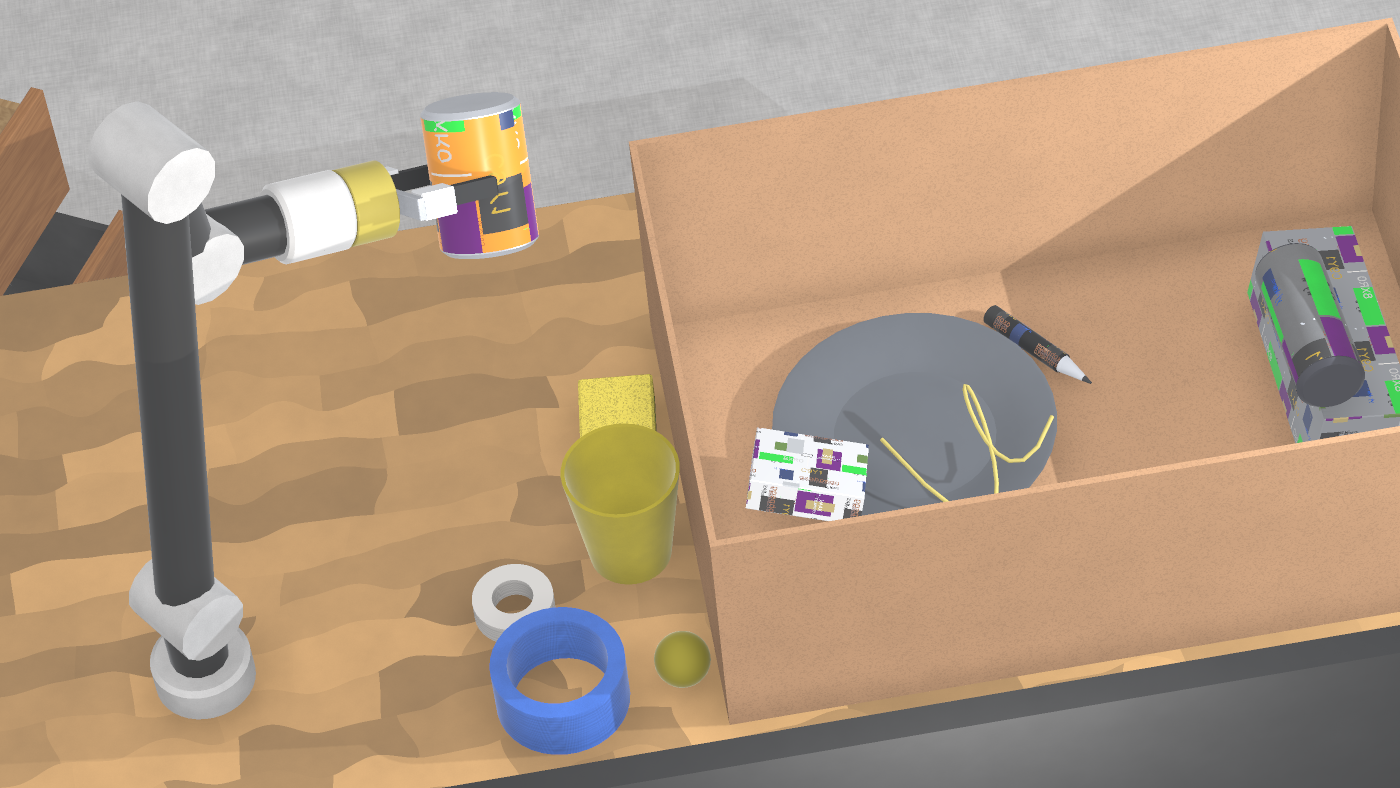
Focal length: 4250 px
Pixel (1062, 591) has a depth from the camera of 3.12 meters.
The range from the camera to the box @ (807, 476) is 3.25 meters.
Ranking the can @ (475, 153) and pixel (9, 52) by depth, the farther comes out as pixel (9, 52).
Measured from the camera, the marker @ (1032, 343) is 3.38 meters away.
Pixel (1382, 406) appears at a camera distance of 3.24 meters.
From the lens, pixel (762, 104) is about 4.70 meters away.
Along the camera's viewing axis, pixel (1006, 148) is 3.33 meters out.
